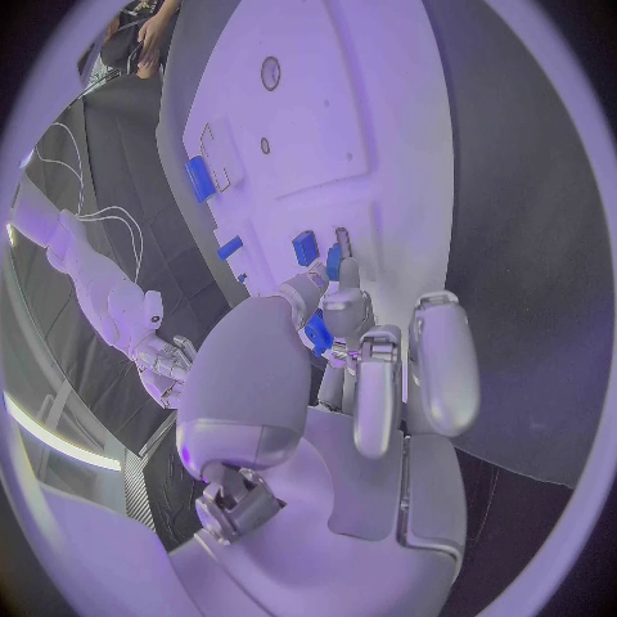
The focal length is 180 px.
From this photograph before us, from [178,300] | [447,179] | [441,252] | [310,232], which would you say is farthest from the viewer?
[178,300]

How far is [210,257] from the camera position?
53.8 cm

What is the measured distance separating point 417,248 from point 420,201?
27 mm

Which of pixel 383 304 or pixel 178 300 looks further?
pixel 178 300

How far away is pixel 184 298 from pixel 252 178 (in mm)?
1128

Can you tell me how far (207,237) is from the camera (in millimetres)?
431

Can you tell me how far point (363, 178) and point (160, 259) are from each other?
46.08 inches

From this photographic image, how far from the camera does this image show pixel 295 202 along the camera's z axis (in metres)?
0.149

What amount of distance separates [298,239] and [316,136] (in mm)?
69

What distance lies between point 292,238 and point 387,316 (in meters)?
0.116

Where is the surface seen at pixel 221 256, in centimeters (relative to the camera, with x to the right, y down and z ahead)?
(-13.1, -6.5, 22.9)

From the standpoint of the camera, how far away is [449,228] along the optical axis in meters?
0.079

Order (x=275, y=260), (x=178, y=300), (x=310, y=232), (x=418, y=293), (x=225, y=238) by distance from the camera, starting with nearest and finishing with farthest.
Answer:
(x=418, y=293)
(x=310, y=232)
(x=275, y=260)
(x=225, y=238)
(x=178, y=300)

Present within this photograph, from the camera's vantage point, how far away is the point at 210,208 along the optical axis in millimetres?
296

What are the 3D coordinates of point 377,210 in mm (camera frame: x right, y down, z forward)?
(45, -56, 105)

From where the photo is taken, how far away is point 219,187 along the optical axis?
187mm

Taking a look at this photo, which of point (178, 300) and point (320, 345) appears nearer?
point (320, 345)

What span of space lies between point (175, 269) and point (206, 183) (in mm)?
948

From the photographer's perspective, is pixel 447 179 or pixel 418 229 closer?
pixel 447 179

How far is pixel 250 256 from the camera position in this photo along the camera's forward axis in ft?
0.846

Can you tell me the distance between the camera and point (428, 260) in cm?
9.9

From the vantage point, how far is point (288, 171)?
0.414ft

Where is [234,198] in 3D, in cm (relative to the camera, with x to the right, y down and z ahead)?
(-11.0, -13.1, 21.6)
